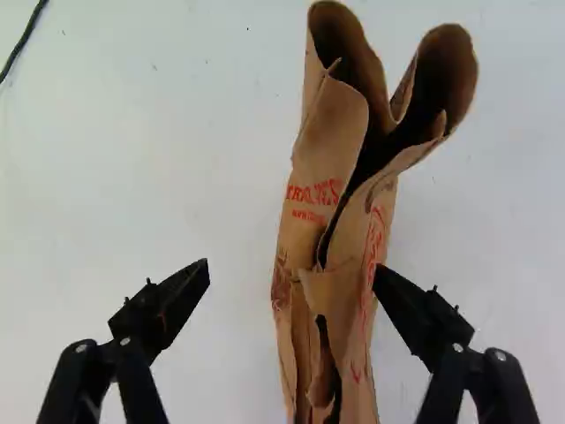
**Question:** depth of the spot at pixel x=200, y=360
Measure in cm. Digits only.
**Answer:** 48.3

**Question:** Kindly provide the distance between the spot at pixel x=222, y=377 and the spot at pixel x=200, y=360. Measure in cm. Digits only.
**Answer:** 6.4

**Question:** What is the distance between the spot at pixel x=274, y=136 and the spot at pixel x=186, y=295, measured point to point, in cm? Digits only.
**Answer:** 34.6

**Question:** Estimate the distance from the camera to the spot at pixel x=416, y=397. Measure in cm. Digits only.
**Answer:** 44.4

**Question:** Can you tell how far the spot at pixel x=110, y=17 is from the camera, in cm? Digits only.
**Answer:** 40.6

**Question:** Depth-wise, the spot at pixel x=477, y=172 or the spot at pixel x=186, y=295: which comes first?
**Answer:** spot at pixel x=186, y=295

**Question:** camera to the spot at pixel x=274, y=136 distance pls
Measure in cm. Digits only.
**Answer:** 41.1

